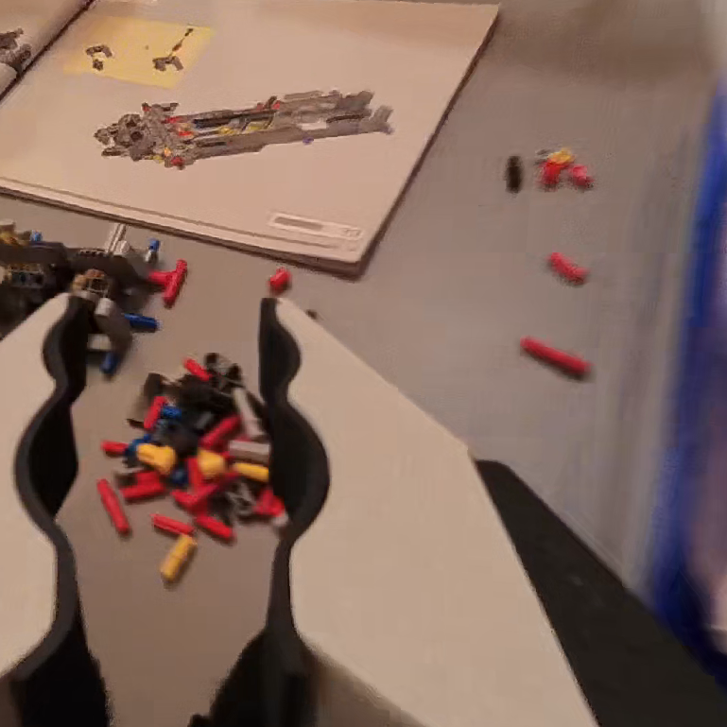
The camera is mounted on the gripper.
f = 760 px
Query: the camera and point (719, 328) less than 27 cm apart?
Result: Yes
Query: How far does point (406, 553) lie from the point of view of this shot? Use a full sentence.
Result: Measured from the camera, point (406, 553) is 8.4 cm away.
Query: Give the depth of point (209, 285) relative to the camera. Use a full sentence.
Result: In camera coordinates, point (209, 285) has a depth of 33.7 cm.
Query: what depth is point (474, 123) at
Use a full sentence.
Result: Point (474, 123) is at a depth of 38.7 cm.
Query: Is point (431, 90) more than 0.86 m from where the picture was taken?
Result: No
